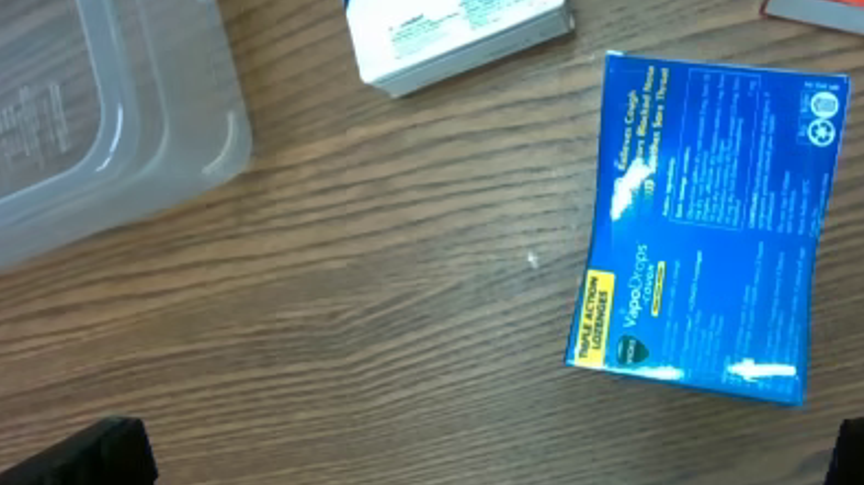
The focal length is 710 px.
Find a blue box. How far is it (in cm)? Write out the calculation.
Location: (722, 132)
Endpoints: (686, 384), (729, 66)
Size in pixels = sqrt((729 - 686)^2 + (384 - 66)^2) = 321 px
True size ≈ 10.8 cm
Depth = focal length * true size / size in pixels = 710 * 10.8 / 321 = 23.9 cm
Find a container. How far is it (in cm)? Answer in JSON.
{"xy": [16, 113], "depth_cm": 34.1}
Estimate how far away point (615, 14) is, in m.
0.28
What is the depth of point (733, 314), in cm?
23.4
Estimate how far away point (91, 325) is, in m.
0.33
